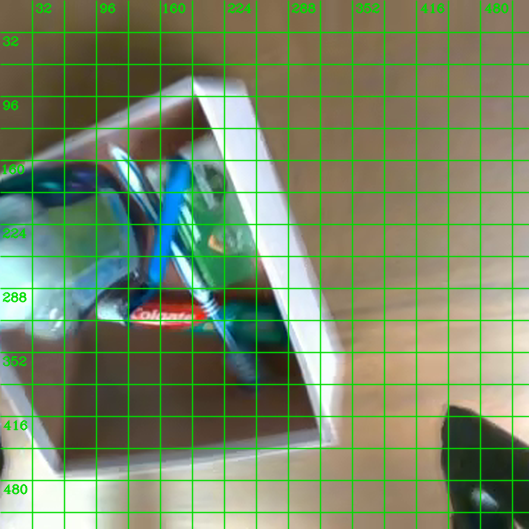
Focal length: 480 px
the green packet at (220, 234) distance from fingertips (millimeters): 204
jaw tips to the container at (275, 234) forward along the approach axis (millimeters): 157
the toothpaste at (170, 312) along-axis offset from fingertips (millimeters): 214
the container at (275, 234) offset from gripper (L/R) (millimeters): right by 33
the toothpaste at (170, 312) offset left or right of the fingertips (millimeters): left by 28
